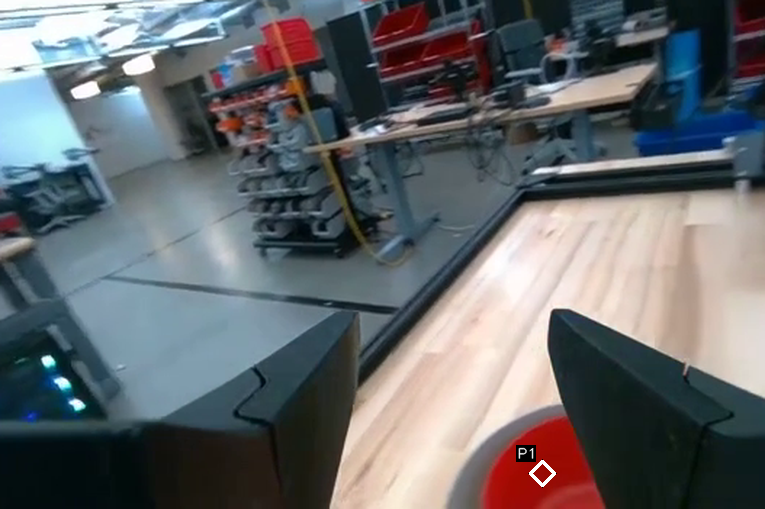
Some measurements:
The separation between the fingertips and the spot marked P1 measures 20 cm.
